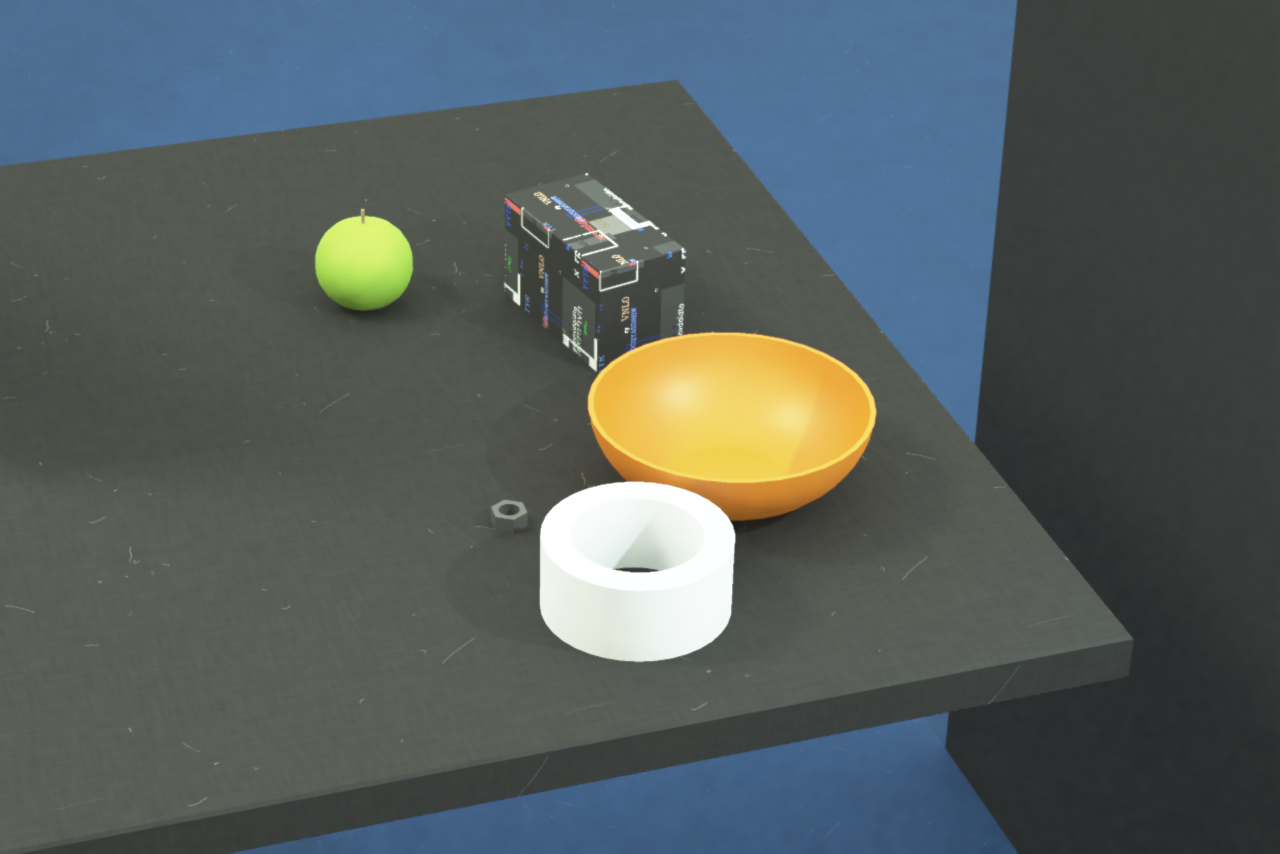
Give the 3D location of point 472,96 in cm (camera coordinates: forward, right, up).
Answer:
(395.9, -21.4, 42.3)

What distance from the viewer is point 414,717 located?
166.8cm

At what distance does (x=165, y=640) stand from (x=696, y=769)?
112.9 cm

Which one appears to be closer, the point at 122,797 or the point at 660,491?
the point at 122,797

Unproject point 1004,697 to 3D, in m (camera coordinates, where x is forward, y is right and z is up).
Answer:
(1.739, 0.205, -0.152)

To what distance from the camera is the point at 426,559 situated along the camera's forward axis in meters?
1.796

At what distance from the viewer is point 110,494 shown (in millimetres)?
1847

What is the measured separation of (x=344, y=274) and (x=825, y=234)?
5.620ft

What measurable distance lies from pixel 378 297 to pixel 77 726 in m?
0.457

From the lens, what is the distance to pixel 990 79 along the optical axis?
4.041 meters

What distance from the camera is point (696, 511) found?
1.759 m

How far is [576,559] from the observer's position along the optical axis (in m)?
1.715

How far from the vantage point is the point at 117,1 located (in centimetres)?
418.2

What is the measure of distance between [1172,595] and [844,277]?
1.286m

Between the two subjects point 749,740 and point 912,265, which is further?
point 912,265

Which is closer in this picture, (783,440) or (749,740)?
(749,740)

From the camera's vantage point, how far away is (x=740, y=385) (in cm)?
192.0
